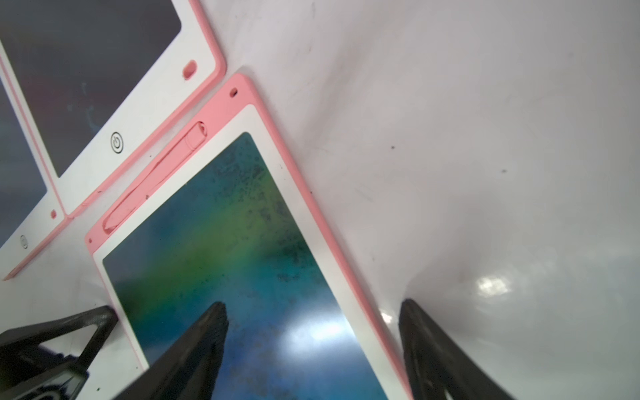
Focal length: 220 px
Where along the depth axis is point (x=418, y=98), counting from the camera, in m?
The distance between the lens and point (x=418, y=98) is 0.084 meters.

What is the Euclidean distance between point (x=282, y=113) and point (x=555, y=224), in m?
Taking depth into account, point (x=282, y=113) and point (x=555, y=224) are 0.109 meters apart.

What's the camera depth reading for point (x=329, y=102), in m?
The z-distance from the camera to point (x=329, y=102) is 0.096 meters.

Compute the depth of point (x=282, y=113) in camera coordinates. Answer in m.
Seen from the camera, point (x=282, y=113) lies at a depth of 0.104 meters.

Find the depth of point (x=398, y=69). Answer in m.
Point (x=398, y=69) is at a depth of 0.085 meters.

